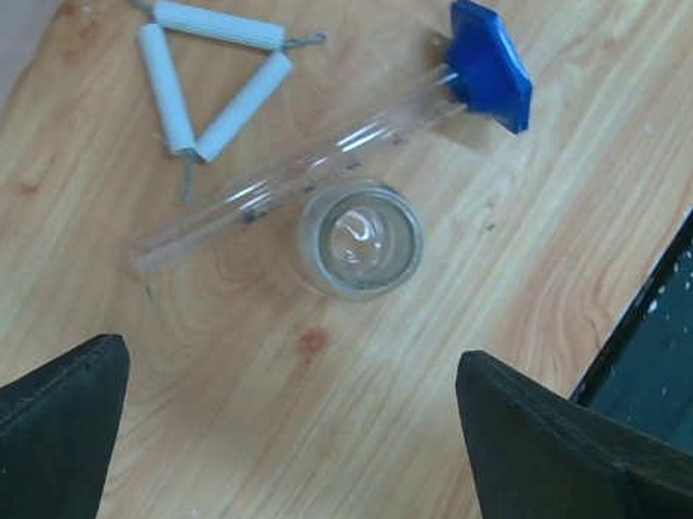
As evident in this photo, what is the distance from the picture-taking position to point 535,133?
293 millimetres

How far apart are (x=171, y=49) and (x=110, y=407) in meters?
0.185

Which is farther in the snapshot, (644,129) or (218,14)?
(644,129)

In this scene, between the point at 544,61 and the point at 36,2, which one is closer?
the point at 36,2

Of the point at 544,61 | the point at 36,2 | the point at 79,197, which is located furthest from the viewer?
the point at 544,61

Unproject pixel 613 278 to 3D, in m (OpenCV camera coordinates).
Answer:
(0.121, 0.009, 0.301)

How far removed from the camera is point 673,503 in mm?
68

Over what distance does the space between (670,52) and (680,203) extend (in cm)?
6.7

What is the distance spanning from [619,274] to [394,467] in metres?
0.136

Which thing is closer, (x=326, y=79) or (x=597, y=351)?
(x=326, y=79)

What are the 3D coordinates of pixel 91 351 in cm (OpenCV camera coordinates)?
(-5.3, 1.9, 12.8)

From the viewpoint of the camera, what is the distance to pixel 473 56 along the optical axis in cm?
25.0

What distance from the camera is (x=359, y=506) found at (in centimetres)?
29.4

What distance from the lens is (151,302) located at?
0.277 m

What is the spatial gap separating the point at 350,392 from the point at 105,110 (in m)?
0.165

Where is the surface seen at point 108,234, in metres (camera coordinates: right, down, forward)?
(-0.104, -0.011, 0.272)

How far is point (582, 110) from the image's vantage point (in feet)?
0.967

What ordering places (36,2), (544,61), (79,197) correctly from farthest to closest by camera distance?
(544,61)
(79,197)
(36,2)

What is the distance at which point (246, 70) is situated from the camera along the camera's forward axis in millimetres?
276

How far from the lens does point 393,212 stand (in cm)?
21.0

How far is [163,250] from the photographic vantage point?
0.276 metres

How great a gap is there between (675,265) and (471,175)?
0.104 metres

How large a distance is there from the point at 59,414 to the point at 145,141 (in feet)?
0.620
